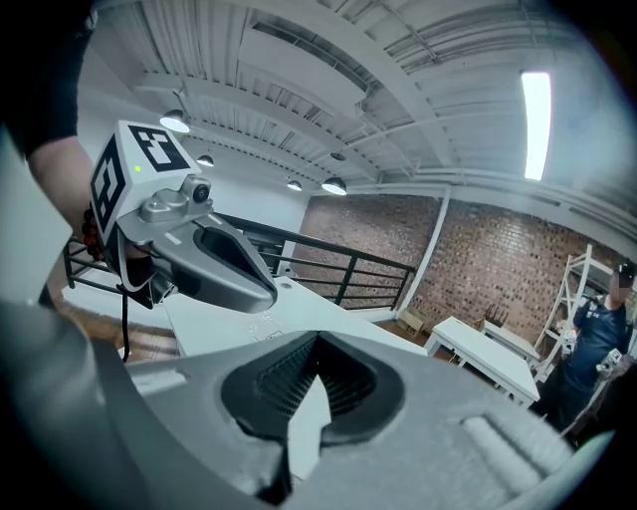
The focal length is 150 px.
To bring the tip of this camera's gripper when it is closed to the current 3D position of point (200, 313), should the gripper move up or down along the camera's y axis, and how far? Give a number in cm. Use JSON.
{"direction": "down", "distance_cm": 11.1}

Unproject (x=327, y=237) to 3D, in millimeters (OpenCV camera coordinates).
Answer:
(241, -576, 4544)

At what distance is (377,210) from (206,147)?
517.0 cm

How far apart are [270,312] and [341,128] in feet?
9.774

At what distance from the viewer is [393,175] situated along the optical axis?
298.9 cm

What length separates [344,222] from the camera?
13.293 feet

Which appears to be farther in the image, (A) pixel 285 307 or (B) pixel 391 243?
(B) pixel 391 243

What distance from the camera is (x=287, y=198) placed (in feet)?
17.159

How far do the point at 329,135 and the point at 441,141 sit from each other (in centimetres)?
186.4

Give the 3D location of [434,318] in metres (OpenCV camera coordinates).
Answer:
(1.791, 0.967, 1.930)

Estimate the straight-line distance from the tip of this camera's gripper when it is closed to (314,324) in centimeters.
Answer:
43.9

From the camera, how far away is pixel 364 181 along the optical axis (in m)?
3.703

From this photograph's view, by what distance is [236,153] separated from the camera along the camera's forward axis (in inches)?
149.70

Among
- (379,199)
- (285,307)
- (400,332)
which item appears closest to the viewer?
(285,307)

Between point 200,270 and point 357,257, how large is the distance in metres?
1.593

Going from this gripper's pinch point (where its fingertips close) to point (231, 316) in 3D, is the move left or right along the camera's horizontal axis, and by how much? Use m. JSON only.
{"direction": "left", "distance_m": 0.259}

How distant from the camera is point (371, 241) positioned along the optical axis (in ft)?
10.617

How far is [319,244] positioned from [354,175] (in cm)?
353.1

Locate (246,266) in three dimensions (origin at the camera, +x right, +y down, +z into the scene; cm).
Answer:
(-7.8, 1.1, 15.1)

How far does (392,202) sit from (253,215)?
4298 mm

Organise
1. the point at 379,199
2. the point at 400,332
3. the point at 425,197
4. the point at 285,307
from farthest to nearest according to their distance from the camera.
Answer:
1. the point at 379,199
2. the point at 425,197
3. the point at 400,332
4. the point at 285,307

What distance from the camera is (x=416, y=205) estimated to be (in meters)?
2.480

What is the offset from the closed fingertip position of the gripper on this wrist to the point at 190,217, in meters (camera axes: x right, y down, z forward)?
(-0.114, -0.090, 0.007)

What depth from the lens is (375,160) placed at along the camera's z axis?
2.829 metres

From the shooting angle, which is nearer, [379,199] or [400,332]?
[400,332]

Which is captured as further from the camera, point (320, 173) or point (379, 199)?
point (320, 173)

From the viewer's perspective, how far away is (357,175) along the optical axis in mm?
3851
